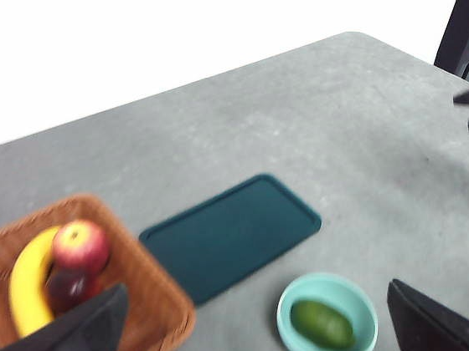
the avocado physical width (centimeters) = 4.8
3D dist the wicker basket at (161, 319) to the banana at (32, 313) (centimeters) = 14.8
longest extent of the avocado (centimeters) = 8.4
